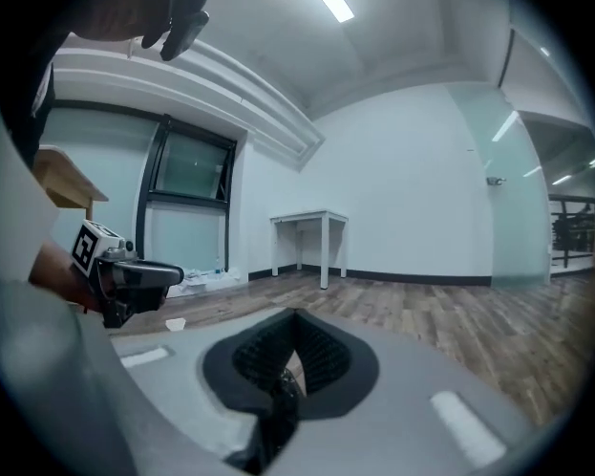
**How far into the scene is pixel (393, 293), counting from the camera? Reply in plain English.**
Judging by eye, pixel (393, 293) is 3.6 ft from the camera.

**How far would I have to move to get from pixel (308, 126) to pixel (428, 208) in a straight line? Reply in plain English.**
Taking depth into account, pixel (308, 126) and pixel (428, 208) are 6.1 ft apart.

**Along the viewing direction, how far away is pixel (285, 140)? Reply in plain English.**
The depth at pixel (285, 140) is 6.6 ft.

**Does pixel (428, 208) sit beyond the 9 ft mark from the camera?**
No

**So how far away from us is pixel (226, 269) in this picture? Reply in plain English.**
Relative to the camera, pixel (226, 269) sits at a depth of 5.4 ft.

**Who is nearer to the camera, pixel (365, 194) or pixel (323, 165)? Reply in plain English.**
In the comparison between pixel (365, 194) and pixel (323, 165), the closer to the camera is pixel (365, 194).

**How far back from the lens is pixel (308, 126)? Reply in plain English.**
Pixel (308, 126) has a depth from the camera of 5.7 ft.

